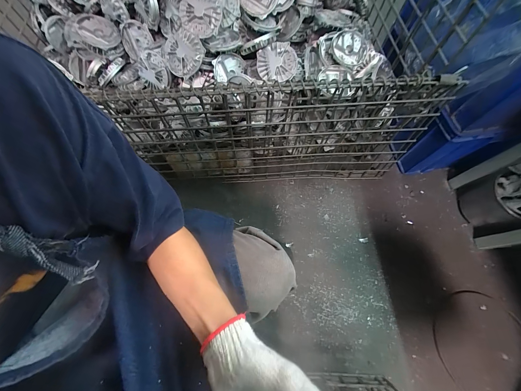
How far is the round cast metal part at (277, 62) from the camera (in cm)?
62.9
